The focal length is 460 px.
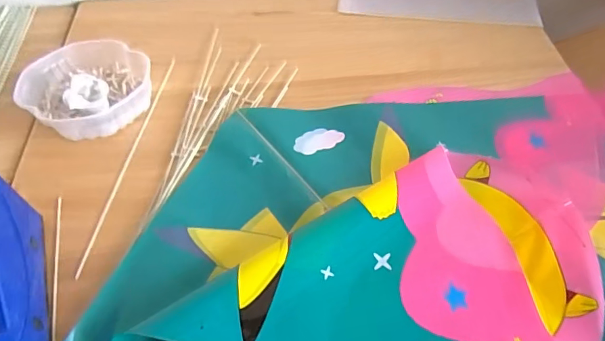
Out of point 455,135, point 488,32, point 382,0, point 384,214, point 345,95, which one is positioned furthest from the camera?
point 382,0

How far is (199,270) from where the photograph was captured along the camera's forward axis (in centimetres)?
50.7

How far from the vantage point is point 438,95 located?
658mm

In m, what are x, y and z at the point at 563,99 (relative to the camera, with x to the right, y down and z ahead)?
(0.386, -0.106, 0.639)

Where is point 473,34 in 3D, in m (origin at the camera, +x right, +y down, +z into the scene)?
(0.288, -0.229, 0.748)

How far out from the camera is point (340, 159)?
59.7 centimetres

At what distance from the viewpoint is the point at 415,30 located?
0.770 m

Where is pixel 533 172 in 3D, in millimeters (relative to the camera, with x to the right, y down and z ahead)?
(292, 2, 549)

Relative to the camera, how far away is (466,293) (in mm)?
456

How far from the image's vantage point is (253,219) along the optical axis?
0.543 m

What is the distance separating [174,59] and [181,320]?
43.8 cm

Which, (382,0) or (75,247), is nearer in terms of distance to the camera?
(75,247)

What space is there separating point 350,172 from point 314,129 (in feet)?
0.280

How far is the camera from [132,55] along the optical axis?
0.699 m

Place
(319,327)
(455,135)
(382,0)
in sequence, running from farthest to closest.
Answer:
(382,0) > (455,135) > (319,327)

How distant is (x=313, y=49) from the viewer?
0.745 metres

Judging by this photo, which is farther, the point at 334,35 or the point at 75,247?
the point at 334,35

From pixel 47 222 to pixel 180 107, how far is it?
8.70 inches

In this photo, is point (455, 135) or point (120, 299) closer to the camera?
point (120, 299)

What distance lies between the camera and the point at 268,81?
69.9 cm

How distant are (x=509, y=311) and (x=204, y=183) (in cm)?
37.3

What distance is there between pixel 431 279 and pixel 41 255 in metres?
0.405

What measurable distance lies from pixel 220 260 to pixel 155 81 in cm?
32.7
